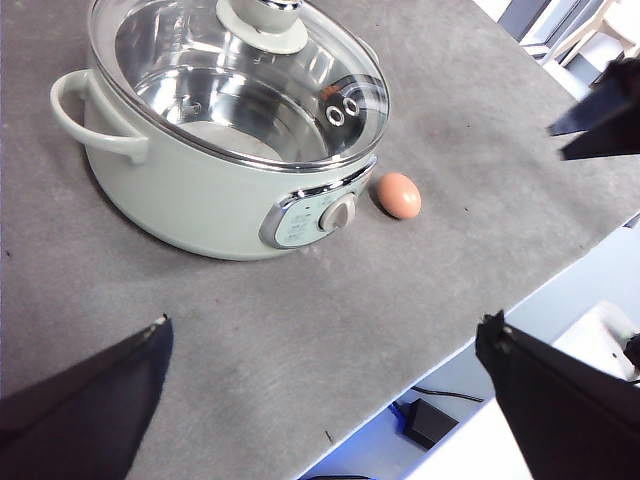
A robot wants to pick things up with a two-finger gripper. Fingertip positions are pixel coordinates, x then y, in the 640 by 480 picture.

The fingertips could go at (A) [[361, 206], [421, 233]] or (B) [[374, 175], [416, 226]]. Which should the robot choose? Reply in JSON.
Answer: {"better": "B", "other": "slips"}

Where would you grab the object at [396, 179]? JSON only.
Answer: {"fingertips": [[365, 188], [423, 214]]}

